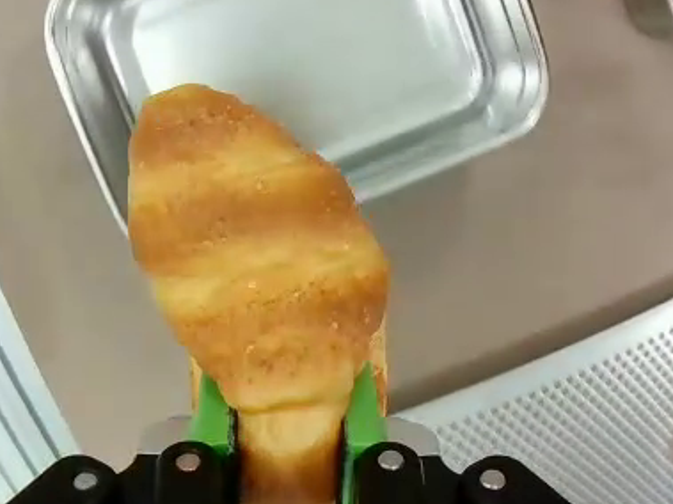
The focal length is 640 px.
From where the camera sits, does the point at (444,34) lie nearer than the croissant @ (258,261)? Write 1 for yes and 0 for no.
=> 0
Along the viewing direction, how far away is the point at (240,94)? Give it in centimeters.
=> 29 centimeters
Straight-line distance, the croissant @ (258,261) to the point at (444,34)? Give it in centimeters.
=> 21 centimeters
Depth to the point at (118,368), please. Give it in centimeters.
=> 32 centimeters
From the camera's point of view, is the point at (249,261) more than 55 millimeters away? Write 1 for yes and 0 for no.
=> 1
